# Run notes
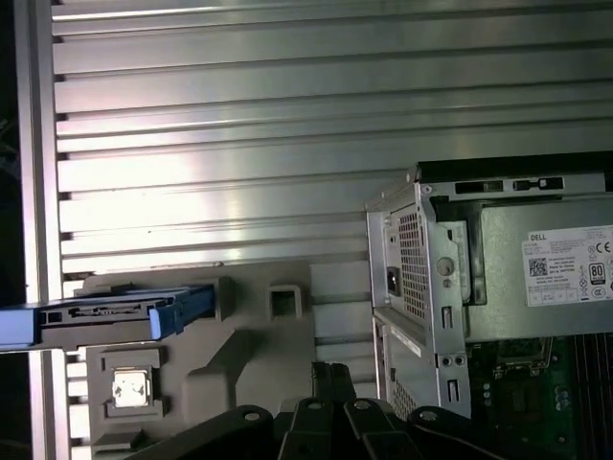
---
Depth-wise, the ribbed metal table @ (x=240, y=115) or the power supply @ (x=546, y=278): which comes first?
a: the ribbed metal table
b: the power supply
b
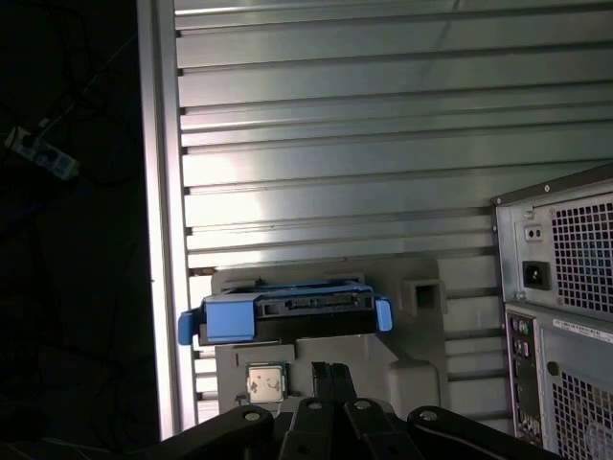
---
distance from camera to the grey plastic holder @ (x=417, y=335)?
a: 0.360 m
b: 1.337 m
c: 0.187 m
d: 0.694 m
a
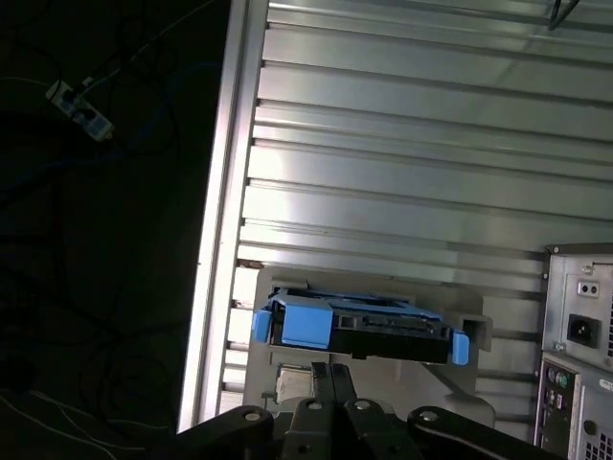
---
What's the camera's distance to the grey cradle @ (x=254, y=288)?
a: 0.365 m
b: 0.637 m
a
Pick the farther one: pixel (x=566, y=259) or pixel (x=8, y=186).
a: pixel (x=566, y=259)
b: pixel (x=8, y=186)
b
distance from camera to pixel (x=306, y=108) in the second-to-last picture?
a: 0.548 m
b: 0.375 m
b
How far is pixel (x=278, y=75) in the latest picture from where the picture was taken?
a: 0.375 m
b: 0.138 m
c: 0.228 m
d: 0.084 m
a
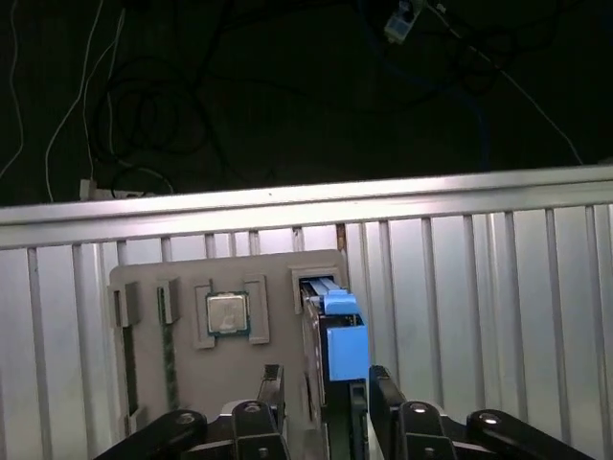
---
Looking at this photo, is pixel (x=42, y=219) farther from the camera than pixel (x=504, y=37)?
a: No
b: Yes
a
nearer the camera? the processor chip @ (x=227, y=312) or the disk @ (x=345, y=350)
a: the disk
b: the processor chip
a
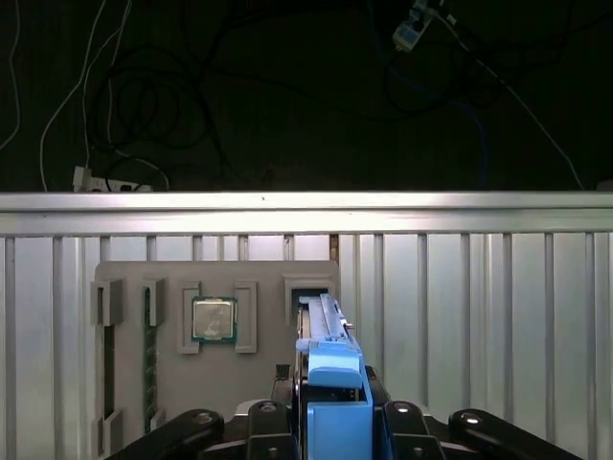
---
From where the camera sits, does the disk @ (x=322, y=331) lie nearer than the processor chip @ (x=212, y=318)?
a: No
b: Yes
b
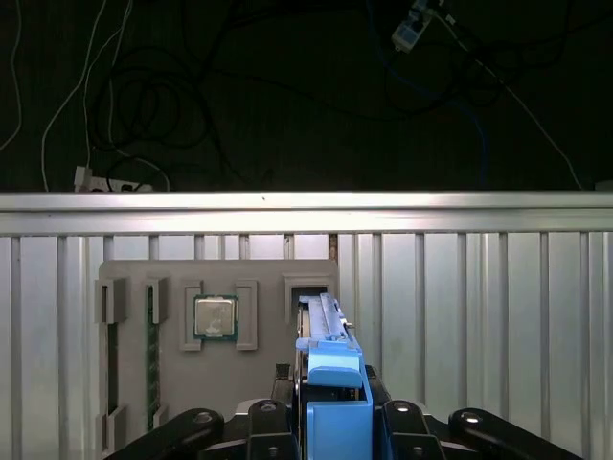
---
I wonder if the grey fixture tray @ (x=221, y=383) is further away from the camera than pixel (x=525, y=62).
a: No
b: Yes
a
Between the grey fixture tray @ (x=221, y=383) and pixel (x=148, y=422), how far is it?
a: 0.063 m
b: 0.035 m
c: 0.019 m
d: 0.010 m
a
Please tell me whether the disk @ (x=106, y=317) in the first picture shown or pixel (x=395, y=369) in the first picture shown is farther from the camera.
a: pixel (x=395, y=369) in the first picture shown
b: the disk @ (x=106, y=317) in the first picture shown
a
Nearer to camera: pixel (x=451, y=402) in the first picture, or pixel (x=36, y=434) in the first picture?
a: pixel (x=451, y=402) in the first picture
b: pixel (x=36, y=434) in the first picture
a
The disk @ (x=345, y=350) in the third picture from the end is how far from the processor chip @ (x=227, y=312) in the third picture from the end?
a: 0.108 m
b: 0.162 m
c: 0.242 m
b
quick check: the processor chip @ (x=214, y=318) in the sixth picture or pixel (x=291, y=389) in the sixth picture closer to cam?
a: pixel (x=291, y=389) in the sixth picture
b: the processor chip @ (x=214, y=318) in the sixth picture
a
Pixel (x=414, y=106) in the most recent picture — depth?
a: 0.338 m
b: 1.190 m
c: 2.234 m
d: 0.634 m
b
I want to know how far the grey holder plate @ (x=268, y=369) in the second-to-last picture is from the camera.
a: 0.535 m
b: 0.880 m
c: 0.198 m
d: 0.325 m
d
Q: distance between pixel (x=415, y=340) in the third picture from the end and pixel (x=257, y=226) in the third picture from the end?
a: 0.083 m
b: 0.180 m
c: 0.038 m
b
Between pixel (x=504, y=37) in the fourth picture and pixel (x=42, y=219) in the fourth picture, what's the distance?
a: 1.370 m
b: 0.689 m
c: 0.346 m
a
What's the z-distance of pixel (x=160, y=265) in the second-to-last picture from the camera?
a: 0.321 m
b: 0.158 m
a
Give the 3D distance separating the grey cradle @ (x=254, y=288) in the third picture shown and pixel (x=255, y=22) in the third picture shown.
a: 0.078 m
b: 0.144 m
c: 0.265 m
c
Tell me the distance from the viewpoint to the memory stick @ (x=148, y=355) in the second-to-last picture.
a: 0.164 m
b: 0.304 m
b
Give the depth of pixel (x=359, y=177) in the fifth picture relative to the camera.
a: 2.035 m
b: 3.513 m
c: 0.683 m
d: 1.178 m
d
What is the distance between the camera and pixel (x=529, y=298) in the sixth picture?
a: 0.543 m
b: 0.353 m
b
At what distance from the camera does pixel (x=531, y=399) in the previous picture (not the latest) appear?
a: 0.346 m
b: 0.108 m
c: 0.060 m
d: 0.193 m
a
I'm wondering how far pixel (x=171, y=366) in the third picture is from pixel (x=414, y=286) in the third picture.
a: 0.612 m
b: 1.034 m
b
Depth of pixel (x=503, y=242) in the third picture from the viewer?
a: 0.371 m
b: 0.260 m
a
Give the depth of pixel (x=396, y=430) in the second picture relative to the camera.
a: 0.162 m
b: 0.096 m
b
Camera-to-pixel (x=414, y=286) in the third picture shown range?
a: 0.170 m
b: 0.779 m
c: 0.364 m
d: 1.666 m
c
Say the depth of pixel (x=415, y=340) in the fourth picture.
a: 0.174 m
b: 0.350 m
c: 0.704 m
b
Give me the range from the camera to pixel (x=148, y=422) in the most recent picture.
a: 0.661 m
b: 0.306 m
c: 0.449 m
b
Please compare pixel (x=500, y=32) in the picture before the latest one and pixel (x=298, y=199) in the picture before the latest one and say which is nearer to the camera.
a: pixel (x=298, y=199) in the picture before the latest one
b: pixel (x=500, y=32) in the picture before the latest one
a
